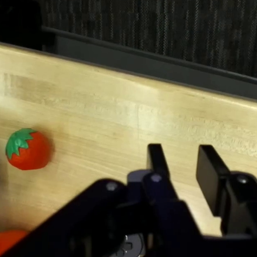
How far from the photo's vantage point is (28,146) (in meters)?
0.312

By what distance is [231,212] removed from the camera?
0.121m

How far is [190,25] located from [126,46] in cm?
27.0

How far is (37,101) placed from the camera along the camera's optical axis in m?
0.339

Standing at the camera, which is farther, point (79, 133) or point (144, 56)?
point (144, 56)

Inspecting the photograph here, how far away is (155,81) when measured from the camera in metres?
0.314

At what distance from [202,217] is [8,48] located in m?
0.284

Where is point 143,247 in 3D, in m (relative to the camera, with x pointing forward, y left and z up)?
(0.316, -0.015, -0.125)

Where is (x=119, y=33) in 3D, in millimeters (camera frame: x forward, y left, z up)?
(1266, 39, 396)

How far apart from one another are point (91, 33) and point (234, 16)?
57.6 centimetres

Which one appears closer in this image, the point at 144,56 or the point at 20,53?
the point at 20,53

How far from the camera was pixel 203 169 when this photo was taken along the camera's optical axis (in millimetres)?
161

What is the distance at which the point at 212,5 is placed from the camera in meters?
1.168

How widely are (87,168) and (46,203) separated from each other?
7.5 cm

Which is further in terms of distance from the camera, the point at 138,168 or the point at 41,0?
the point at 41,0

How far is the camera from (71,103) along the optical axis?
0.332 m

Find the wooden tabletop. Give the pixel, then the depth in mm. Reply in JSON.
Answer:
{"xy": [119, 124], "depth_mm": 329}

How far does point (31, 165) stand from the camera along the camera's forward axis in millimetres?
321
